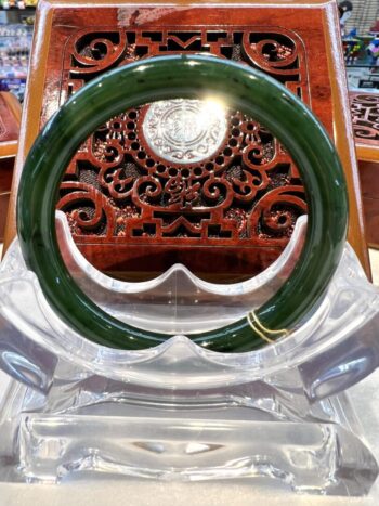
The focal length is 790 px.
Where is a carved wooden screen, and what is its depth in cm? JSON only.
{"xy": [175, 194], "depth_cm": 24.0}
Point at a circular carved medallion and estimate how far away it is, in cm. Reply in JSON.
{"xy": [185, 129], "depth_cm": 24.3}
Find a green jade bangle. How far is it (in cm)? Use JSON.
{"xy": [164, 88], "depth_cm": 17.5}
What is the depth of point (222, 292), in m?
0.219
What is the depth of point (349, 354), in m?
0.179
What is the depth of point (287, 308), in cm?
18.5
